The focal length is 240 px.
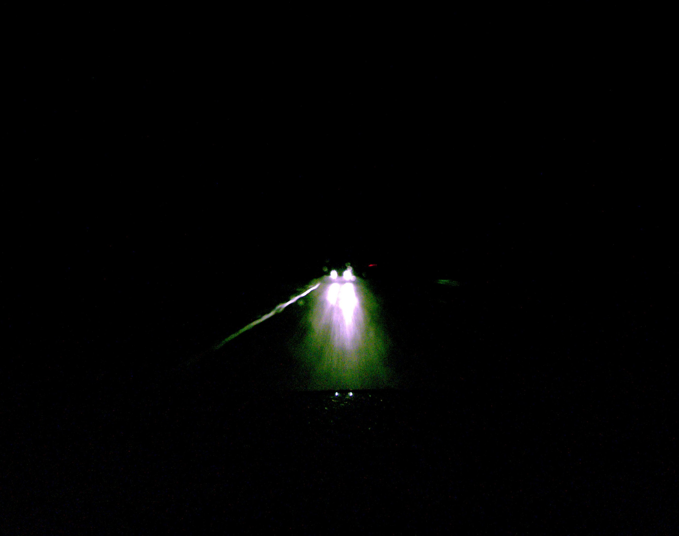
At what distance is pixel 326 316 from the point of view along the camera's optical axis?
8.37m

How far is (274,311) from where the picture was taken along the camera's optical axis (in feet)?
29.6

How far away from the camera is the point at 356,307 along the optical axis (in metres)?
10.1

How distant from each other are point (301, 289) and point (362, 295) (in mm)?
5136

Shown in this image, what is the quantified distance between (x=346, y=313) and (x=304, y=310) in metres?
1.99

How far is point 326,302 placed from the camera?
38.8 feet

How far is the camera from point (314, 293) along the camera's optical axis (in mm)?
16009

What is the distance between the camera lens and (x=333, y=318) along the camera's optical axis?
26.3 feet

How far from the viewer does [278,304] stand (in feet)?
34.4

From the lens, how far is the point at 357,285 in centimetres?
2216

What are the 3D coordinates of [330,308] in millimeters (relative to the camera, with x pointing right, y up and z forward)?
(-412, -1601, 10002)

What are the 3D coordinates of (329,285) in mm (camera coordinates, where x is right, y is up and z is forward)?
(-1071, -1411, 22887)

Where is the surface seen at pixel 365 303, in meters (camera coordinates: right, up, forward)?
(1.13, -1.52, 10.97)

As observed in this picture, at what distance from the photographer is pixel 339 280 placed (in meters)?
30.5
